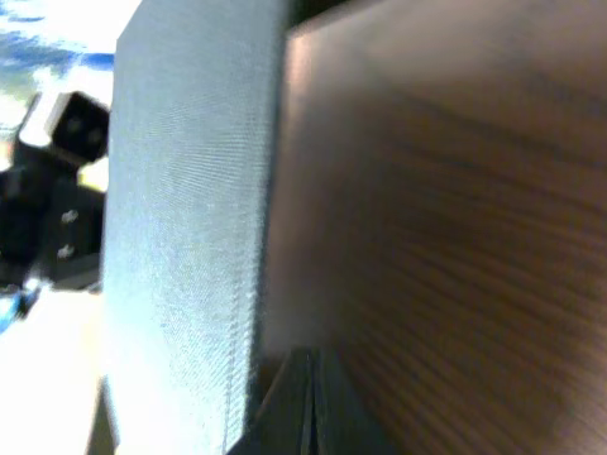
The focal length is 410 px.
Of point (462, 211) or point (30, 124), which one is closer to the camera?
point (462, 211)

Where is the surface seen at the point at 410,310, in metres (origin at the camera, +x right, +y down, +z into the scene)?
(0.042, 0.032, 0.160)

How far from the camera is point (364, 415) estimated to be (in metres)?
0.062

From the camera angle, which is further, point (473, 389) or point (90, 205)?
point (90, 205)

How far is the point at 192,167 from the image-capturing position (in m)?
0.129

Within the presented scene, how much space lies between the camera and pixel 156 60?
16.9 cm

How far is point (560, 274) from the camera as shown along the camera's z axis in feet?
0.386

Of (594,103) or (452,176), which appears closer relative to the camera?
(594,103)

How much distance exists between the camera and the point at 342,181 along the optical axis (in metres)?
0.210

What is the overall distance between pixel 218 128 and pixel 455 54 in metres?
0.103

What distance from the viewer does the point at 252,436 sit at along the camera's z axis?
0.187 feet

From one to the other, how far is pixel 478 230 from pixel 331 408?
0.100 m

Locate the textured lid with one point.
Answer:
(186, 228)

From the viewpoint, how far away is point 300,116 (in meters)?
0.255

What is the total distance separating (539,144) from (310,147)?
0.133 m

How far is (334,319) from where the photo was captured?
198 millimetres

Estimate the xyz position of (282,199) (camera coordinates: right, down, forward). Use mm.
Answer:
(-13, -18, 257)

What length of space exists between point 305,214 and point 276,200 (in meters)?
0.039
